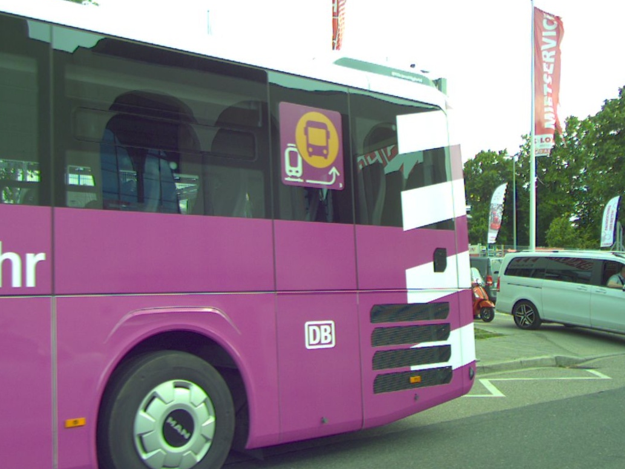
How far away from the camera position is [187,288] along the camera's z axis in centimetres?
403

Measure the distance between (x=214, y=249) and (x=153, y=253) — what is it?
469mm

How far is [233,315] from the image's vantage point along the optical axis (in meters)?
4.18

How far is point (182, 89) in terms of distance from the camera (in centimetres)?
428

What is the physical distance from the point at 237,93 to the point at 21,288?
2135mm

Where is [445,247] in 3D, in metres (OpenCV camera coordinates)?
(1.20, 0.12, 5.72)

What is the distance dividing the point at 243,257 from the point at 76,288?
125cm

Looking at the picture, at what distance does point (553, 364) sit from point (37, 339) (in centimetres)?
919

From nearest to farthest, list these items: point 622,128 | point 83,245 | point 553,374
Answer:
point 83,245
point 553,374
point 622,128

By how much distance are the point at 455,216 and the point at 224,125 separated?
8.44 ft

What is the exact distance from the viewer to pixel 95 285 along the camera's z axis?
11.9 ft

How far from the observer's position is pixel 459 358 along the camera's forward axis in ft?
18.8

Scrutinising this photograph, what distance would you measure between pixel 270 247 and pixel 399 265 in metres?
1.37

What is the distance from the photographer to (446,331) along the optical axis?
567 cm

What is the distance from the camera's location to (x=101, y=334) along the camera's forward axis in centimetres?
357

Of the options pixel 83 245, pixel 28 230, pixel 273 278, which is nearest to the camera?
pixel 28 230

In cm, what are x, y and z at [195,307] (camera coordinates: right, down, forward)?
(-81, 48, 403)

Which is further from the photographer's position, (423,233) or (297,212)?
(423,233)

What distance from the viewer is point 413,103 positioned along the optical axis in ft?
18.5

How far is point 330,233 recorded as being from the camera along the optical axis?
4896 millimetres

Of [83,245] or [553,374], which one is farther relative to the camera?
[553,374]

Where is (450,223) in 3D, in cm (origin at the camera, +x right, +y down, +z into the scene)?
(128, -10, 586)
